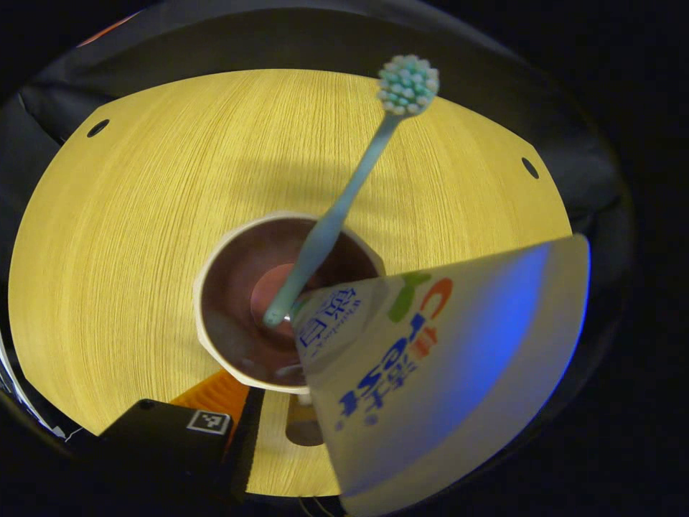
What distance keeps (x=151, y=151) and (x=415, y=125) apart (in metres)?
0.42

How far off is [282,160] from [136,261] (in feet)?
0.76

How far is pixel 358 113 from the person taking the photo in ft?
0.96

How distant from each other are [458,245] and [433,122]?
26.0 cm

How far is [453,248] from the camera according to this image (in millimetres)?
277

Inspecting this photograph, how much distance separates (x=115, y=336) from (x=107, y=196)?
229 mm

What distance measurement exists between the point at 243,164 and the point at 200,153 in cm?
7.0

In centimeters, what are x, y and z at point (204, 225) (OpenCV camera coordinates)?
(-15.5, -4.4, 22.1)

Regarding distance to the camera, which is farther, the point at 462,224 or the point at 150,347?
the point at 462,224

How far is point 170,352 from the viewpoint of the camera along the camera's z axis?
17.9cm

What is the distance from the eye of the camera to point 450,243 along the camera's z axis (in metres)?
0.28

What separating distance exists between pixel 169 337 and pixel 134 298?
7.1cm

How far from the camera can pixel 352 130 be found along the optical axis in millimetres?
285

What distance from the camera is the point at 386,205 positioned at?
26.9cm

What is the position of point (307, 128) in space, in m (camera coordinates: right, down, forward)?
(-0.041, -0.208, 0.272)

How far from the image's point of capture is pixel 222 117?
0.25m

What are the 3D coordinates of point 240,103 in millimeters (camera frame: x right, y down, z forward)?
(-144, -283, 255)

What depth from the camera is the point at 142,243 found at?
0.19m

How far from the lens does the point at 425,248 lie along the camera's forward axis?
0.877 ft

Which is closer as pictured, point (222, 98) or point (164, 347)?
point (164, 347)

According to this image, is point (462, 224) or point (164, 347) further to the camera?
point (462, 224)
